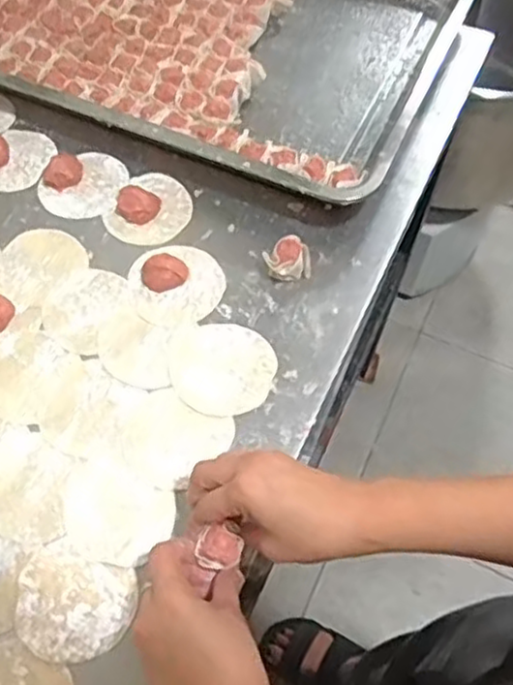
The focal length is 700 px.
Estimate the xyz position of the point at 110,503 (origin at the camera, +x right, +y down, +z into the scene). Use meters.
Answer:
(-0.109, 0.119, 0.521)

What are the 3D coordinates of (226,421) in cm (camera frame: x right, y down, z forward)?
(-2.4, 6.2, 55.1)

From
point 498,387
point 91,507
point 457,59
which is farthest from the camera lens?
point 498,387

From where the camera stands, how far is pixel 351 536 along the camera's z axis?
0.424 meters

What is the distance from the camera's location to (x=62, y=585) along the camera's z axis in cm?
49.3

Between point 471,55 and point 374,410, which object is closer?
point 471,55

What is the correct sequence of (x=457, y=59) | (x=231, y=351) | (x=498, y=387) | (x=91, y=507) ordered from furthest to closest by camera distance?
(x=498, y=387) > (x=457, y=59) > (x=231, y=351) > (x=91, y=507)

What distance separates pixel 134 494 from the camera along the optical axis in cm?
52.4

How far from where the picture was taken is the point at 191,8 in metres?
0.735

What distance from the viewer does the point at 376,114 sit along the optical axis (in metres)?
0.694

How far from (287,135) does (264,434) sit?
0.312 metres

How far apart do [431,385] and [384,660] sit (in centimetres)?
57.9

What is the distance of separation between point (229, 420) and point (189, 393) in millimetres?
40

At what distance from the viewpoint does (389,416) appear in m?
1.456

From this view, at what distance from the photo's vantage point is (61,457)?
534mm

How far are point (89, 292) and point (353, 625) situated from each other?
0.847 metres

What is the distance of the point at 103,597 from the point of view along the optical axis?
49.3cm

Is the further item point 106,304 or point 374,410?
point 374,410

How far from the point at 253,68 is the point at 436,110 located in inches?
7.45

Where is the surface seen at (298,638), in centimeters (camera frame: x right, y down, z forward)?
(6.6, 47.9, 117.5)

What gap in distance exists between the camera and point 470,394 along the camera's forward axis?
57.29 inches

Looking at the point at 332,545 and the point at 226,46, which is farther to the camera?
the point at 226,46

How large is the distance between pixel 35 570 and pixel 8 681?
0.070 metres
